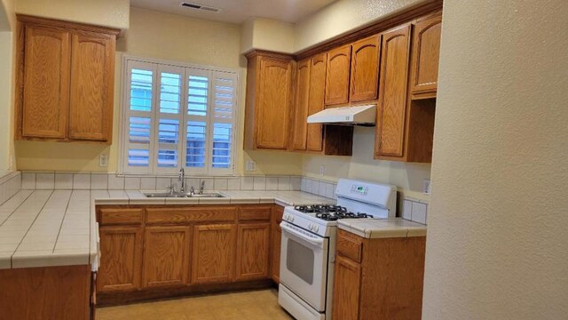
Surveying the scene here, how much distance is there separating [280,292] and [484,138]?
2895mm

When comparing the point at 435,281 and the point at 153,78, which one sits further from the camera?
the point at 153,78

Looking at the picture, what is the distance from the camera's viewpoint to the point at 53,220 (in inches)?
95.3

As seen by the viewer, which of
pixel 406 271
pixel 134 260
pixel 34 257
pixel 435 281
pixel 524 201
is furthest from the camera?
pixel 134 260

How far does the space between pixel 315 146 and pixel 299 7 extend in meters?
1.24

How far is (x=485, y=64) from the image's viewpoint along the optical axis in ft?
3.54

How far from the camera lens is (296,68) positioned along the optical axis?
4.42 meters

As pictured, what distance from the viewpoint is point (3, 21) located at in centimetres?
301

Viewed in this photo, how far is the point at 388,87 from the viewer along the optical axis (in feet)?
10.1

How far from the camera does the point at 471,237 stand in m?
1.08

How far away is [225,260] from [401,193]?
1.69m

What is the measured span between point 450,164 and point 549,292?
393 mm

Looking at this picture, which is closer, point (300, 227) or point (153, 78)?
point (300, 227)

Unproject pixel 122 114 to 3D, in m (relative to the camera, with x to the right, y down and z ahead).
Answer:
(-1.52, -0.43, 4.05)

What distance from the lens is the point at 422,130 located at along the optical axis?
9.55 feet

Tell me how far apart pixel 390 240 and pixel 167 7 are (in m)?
2.88

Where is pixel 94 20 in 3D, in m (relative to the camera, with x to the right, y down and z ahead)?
(-1.57, -1.15, 3.59)

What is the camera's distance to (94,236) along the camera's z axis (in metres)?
2.07

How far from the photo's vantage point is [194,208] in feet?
12.4

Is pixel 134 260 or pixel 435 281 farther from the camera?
pixel 134 260

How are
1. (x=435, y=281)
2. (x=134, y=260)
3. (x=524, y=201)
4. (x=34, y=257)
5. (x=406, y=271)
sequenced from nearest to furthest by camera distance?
(x=524, y=201)
(x=435, y=281)
(x=34, y=257)
(x=406, y=271)
(x=134, y=260)

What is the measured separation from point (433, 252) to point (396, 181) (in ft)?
7.21

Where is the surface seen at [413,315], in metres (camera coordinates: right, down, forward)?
(0.86, 1.03, 2.89)
